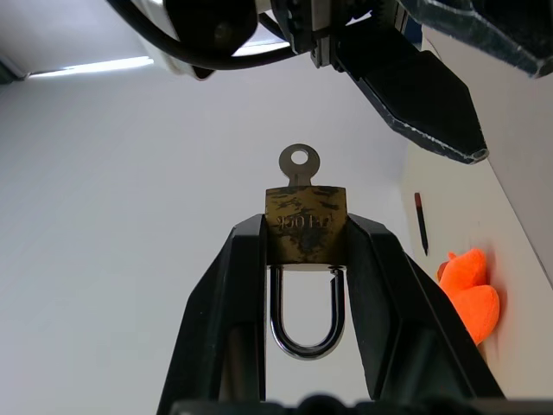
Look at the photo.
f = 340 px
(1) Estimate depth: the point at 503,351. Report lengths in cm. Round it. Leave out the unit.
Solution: 33
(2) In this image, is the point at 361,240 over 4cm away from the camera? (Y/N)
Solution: Y
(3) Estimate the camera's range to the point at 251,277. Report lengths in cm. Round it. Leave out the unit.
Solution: 7
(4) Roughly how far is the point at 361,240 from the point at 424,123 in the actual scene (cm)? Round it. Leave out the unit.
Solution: 6
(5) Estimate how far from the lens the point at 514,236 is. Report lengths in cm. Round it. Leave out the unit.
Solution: 30
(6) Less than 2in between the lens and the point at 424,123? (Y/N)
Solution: N
